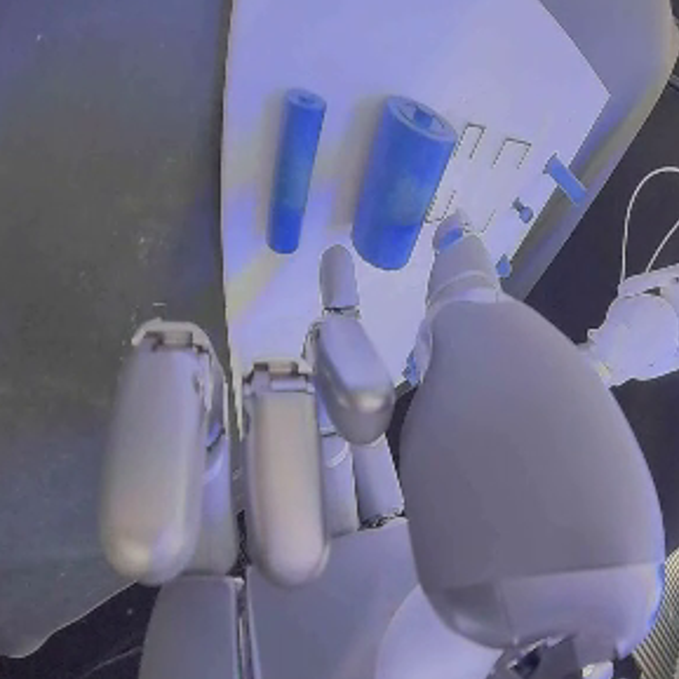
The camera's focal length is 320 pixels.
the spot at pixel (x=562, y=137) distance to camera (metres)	0.226
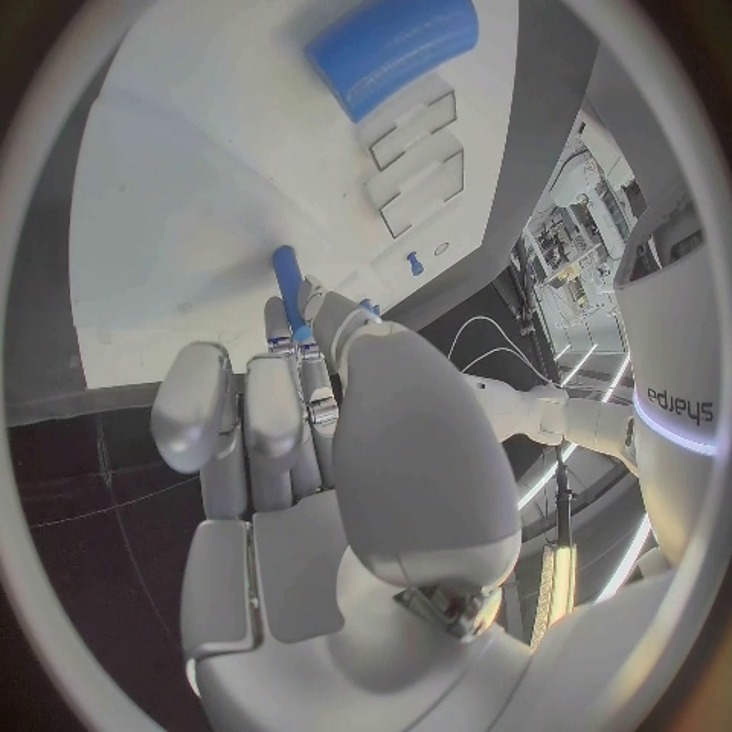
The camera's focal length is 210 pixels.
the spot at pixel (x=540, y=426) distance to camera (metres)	0.359
